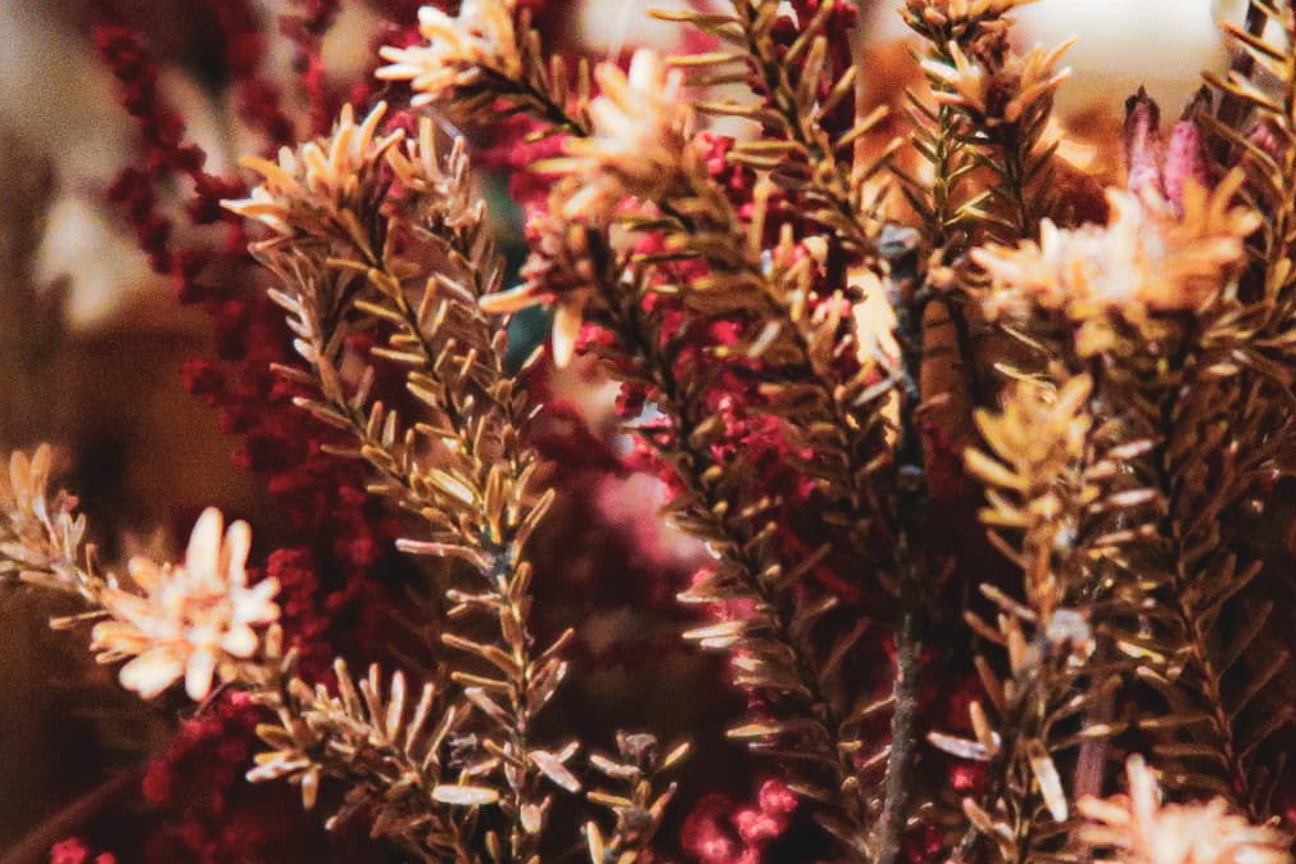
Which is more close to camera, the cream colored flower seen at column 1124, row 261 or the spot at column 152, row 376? The cream colored flower seen at column 1124, row 261.
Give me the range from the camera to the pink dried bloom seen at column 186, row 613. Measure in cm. Around 8.6 cm.
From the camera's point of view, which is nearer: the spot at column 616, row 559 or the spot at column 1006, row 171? The spot at column 1006, row 171.
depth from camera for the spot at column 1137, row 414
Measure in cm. Around 8.1 cm.
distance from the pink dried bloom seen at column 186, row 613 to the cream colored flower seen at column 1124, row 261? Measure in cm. Around 4.9 cm.
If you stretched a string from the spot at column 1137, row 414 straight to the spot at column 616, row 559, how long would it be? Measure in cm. Around 4.7 cm.
